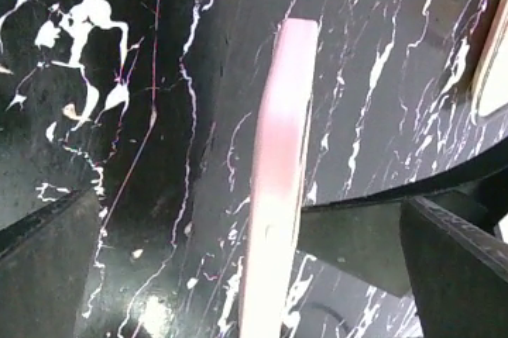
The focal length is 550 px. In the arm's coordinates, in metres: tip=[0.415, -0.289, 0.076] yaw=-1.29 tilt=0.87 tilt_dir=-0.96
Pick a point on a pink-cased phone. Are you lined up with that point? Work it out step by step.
Pink-cased phone: pixel (282, 120)
Where the gripper would land if lowered vertically: (251, 204)
Error right in the picture ~ 0.003 m
Error up in the picture ~ 0.029 m
Picture right, in the arm's axes = (cos(yaw), sin(yaw)) = (cos(-1.29), sin(-1.29)) = (0.277, -0.961)
Picture up, in the arm's axes = (-sin(yaw), cos(yaw)) = (0.961, 0.277)
Move = error right * picture right + error up * picture up = 0.003 * (0.277, -0.961) + 0.029 * (0.961, 0.277) = (0.029, 0.005) m
Goal = tip + move = (0.415, -0.289) + (0.029, 0.005) = (0.444, -0.284) m
Length of the move = sqrt(0.029**2 + 0.005**2) = 0.029 m
Lined up (within 0.02 m)? 0.029 >= 0.02, so no
